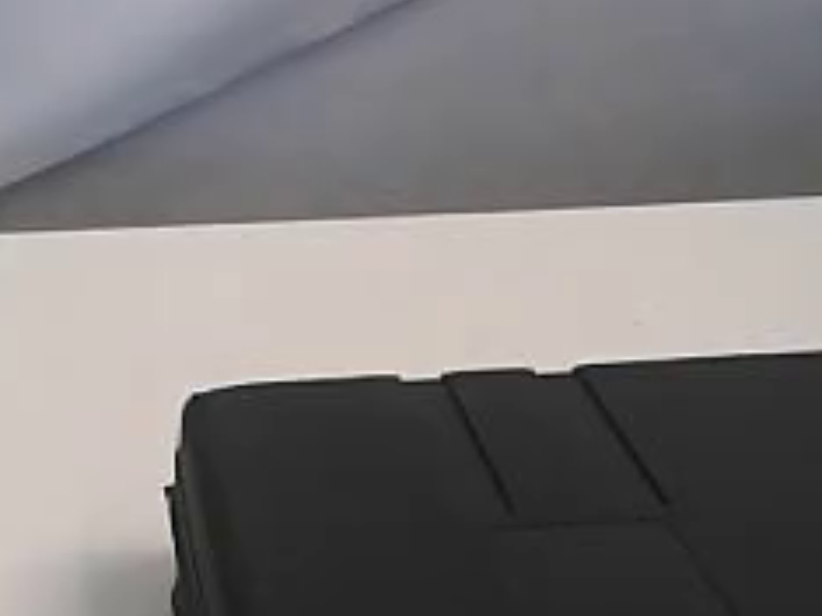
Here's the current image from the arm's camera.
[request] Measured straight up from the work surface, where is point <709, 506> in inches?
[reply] 2.7 in
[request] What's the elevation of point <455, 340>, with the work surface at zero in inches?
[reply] 0.0 in
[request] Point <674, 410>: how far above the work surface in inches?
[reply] 2.6 in
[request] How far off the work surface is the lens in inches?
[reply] 10.8 in
